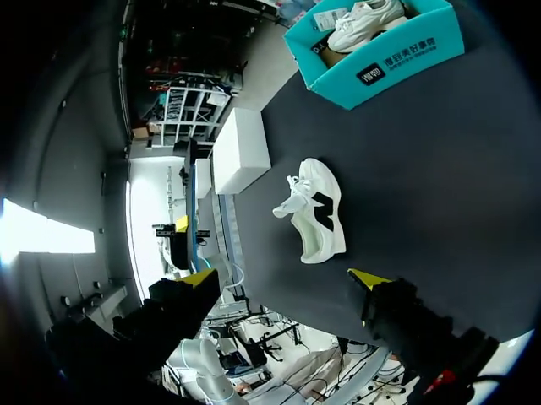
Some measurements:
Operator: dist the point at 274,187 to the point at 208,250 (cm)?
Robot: about 164.2 centimeters
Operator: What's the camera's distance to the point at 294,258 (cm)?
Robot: about 64.4 centimeters
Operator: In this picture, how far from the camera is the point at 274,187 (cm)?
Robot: about 71.5 centimeters
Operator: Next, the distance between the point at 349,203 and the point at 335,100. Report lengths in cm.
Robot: about 26.5 centimeters
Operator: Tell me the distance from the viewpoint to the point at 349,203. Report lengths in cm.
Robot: about 44.1 centimeters
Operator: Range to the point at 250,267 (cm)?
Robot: about 98.4 centimeters
